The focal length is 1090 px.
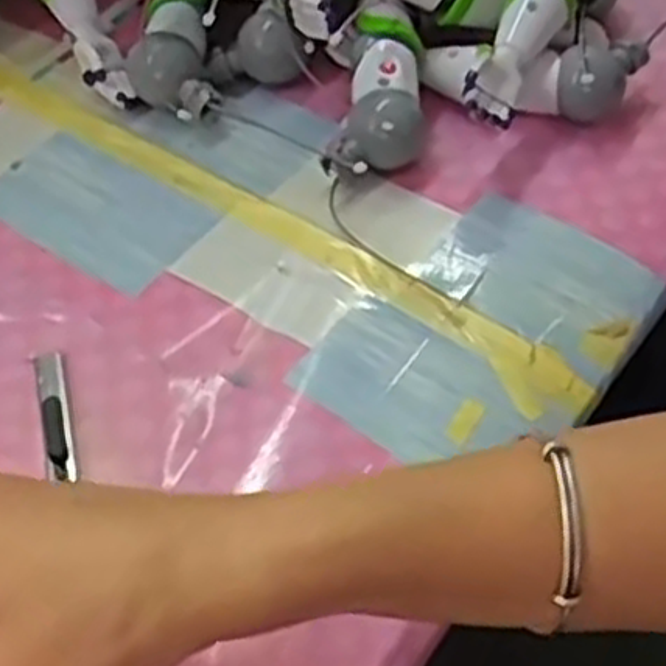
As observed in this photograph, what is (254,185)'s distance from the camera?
20.52 inches

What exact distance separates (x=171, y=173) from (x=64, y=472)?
16.7 cm

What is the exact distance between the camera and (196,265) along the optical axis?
0.485 meters

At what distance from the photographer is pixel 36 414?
17.37 inches

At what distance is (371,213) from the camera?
0.501m

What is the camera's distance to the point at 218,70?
1.822ft

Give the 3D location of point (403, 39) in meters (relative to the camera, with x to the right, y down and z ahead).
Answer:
(0.034, -0.141, 0.521)

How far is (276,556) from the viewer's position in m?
0.284

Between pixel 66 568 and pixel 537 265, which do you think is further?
pixel 537 265

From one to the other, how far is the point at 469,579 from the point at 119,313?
8.93 inches

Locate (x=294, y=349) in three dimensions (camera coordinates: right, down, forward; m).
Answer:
(-0.015, 0.007, 0.453)

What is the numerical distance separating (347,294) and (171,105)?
14.8 cm

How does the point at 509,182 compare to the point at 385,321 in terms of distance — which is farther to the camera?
the point at 509,182

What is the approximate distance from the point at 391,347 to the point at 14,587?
0.696 feet

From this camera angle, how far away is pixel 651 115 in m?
0.538

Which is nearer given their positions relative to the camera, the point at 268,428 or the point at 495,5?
the point at 268,428

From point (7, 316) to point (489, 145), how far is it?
235 mm

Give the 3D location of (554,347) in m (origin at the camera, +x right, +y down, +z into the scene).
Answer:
(0.093, 0.006, 0.450)

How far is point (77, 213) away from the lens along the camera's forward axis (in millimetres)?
515

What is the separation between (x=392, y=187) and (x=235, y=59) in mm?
113

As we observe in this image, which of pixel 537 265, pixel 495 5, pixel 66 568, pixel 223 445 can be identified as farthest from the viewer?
pixel 495 5

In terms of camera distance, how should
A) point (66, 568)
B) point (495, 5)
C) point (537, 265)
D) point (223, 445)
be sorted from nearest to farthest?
point (66, 568)
point (223, 445)
point (537, 265)
point (495, 5)

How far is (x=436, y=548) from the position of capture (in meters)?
0.297
